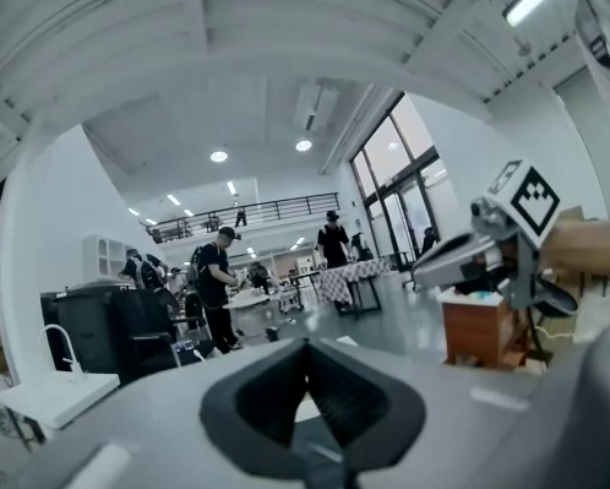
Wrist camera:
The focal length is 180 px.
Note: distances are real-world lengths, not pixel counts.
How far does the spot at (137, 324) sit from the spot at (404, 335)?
2.43 meters

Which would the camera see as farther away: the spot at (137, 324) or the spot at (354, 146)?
the spot at (354, 146)

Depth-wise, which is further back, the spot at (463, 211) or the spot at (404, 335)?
the spot at (463, 211)

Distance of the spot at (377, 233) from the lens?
6.27 meters

